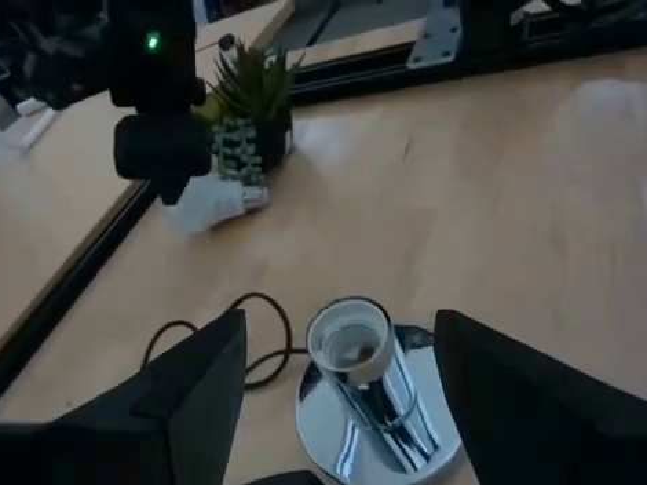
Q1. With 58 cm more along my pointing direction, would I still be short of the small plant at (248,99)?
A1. no

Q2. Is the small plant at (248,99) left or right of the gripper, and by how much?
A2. Probably 5.7 cm left.

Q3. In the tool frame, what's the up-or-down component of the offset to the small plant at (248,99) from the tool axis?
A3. Shift 4.6 cm up to line up.

